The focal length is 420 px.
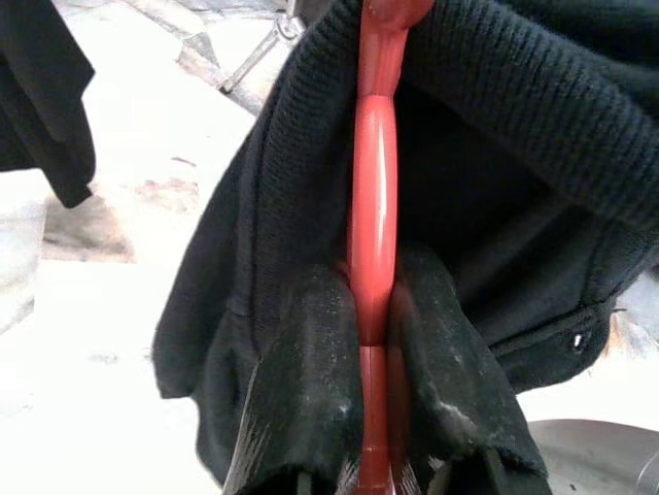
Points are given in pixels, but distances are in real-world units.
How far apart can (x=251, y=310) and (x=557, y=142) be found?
85 mm

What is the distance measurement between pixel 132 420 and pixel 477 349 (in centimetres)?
76.5

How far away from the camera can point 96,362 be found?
0.714m

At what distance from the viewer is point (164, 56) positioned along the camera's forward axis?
1.102 m

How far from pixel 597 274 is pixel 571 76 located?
53 mm

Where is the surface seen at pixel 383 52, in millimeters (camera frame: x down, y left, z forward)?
(-34, -9, 74)

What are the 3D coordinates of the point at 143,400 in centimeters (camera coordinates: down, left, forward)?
(26.4, 32.3, 70.1)

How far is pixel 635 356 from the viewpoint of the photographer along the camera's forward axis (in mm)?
1024

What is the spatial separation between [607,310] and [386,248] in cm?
7.2

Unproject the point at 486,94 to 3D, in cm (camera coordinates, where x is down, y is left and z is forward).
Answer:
(-2.6, -2.7, 7.2)

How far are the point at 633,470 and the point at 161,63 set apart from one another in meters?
1.219

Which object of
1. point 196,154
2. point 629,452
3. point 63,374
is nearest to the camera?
point 629,452

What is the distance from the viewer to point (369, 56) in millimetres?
75

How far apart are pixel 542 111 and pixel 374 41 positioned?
31 mm

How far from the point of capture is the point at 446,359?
0.059m

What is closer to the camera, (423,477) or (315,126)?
(423,477)

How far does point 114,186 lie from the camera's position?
890mm

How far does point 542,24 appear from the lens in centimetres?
7.5

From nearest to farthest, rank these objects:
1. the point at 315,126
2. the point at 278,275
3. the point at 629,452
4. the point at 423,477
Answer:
the point at 423,477 < the point at 315,126 < the point at 278,275 < the point at 629,452

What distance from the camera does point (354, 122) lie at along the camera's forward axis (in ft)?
0.278

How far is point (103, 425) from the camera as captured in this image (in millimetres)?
669

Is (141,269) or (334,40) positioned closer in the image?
(334,40)
